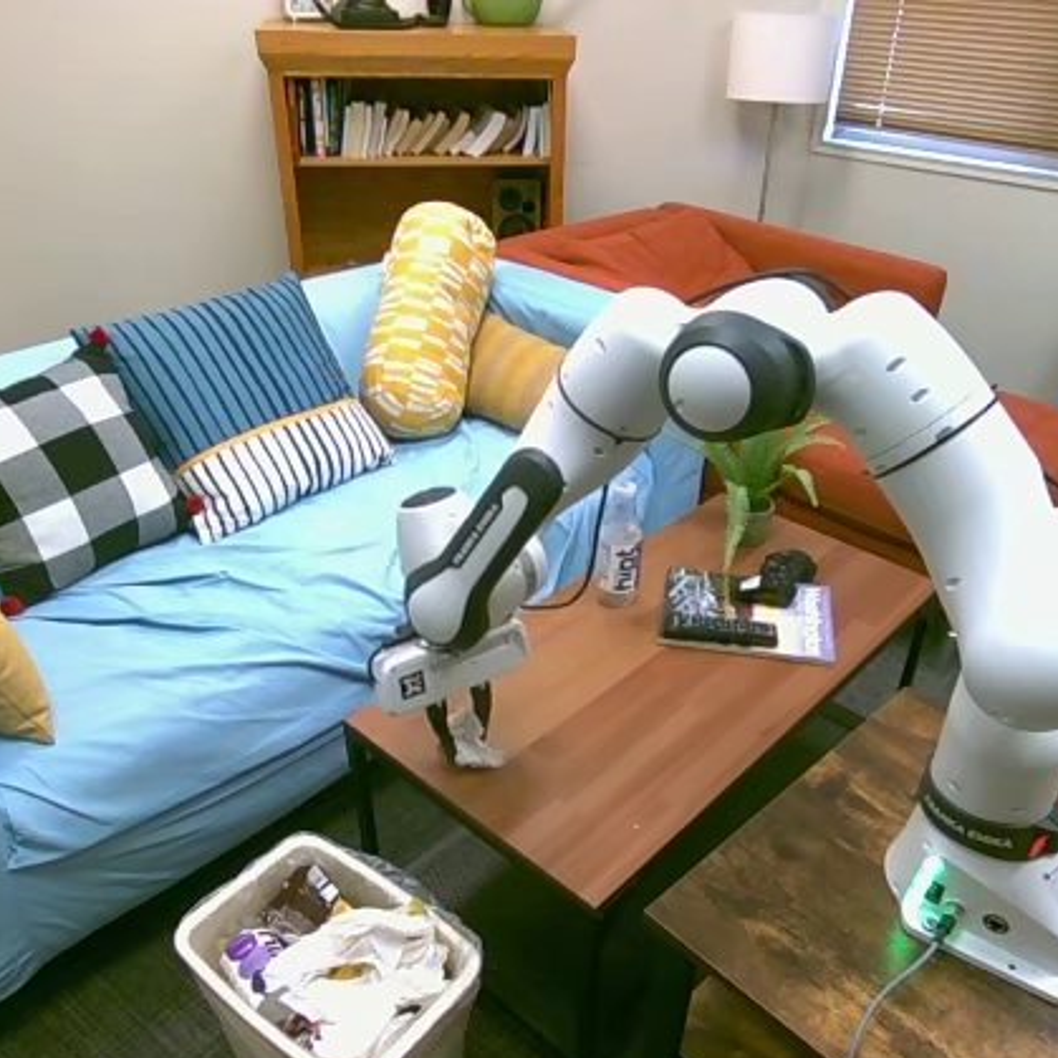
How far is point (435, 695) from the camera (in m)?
1.204
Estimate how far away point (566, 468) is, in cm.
92.6
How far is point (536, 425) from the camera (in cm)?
93.8
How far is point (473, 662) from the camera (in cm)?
121.8
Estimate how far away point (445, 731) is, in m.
1.240
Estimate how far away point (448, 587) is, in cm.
100.4
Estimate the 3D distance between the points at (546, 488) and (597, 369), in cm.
11.6
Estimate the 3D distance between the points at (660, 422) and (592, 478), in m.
0.081
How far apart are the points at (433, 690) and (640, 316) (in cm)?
53.2
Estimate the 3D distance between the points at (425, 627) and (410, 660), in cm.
14.7
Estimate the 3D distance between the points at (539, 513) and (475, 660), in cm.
32.9
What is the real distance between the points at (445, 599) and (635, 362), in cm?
30.4
